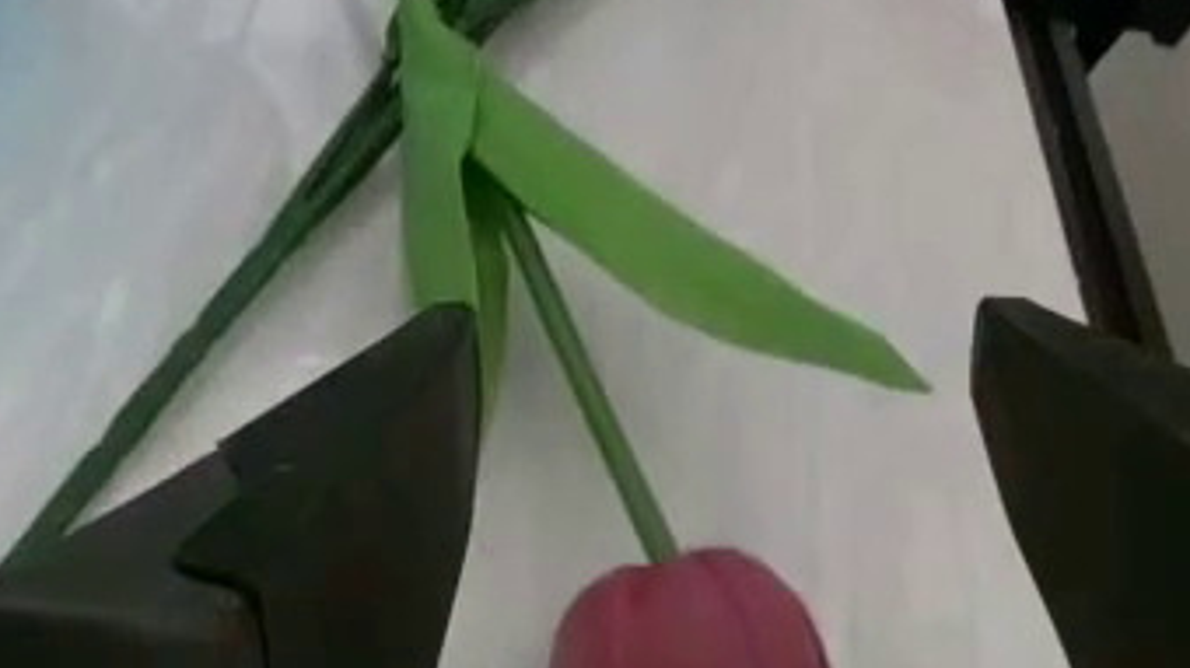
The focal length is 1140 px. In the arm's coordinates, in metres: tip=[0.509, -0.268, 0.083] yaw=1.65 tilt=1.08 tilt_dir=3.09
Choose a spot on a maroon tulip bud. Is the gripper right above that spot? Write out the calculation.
Maroon tulip bud: at (694, 666)
Going straight down, the gripper lands at: (606, 558)
Gap right in the picture ≈ 0.009 m
Gap up in the picture ≈ -0.014 m
Picture right, in the arm's axes = (cos(yaw), sin(yaw)) = (cos(1.65), sin(1.65)) = (-0.079, 0.997)
Picture up, in the arm's axes = (-sin(yaw), cos(yaw)) = (-0.997, -0.079)
Move = gap right * picture right + gap up * picture up = 0.009 * (-0.079, 0.997) + (-0.014) * (-0.997, -0.079) = (0.013, 0.010) m
Goal = tip + move = (0.509, -0.268) + (0.013, 0.010) = (0.522, -0.258) m
Length of the move = sqrt(0.013^2 + 0.010^2) = 0.016 m
Lined up (within 0.02 m)? 0.016 < 0.02, so yes
